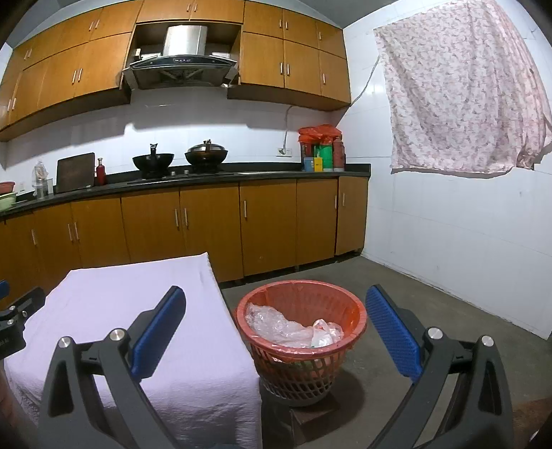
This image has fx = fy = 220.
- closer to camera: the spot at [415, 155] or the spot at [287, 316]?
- the spot at [287, 316]
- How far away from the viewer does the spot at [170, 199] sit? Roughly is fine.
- ~1.2 m
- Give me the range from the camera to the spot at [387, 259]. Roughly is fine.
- ~1.7 m
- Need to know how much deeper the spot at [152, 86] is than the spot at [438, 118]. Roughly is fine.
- ~0.3 m
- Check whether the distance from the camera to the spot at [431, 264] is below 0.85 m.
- no
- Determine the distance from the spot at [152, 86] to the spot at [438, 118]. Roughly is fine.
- ~2.2 m
